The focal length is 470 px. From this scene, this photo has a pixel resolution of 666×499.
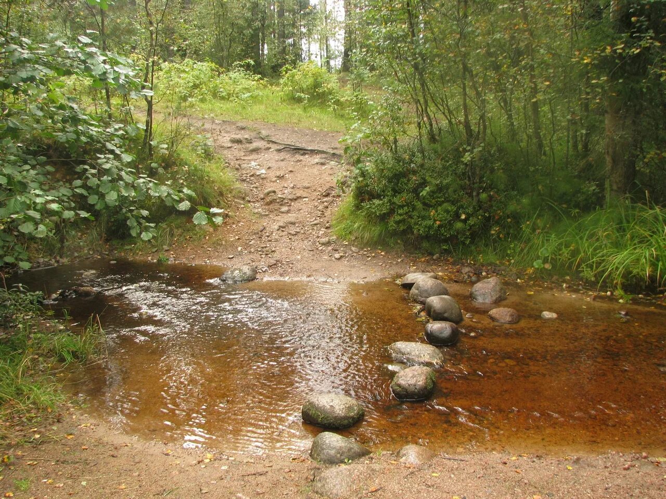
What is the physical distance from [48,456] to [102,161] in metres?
2.17

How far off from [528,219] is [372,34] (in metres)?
4.27

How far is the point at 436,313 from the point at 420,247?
2740 mm

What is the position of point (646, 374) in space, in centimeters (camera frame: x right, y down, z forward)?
(308, 123, 459)

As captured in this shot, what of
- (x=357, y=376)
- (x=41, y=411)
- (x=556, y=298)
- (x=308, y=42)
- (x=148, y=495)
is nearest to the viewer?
(x=148, y=495)

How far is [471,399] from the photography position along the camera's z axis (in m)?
4.28

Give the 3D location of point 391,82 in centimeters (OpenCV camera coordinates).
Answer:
(111, -318, 890)

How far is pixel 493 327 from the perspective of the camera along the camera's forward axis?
5812mm

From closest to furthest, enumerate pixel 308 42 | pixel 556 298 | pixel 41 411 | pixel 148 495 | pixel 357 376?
pixel 148 495, pixel 41 411, pixel 357 376, pixel 556 298, pixel 308 42

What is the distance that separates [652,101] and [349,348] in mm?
5704

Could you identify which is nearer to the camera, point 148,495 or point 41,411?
point 148,495

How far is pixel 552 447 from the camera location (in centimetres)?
355

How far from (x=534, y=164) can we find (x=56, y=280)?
26.8 feet

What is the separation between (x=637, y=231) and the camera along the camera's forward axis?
6.62 meters

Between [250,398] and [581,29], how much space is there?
273 inches

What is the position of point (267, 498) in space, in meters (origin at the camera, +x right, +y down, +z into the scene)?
(-0.42, 1.60, 3.00)

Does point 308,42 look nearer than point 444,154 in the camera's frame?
No

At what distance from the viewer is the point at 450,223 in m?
8.11

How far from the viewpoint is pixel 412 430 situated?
3.86m

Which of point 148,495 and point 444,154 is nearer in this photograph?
point 148,495

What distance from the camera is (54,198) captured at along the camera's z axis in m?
3.45

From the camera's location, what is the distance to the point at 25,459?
126 inches

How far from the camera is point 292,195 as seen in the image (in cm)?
1067
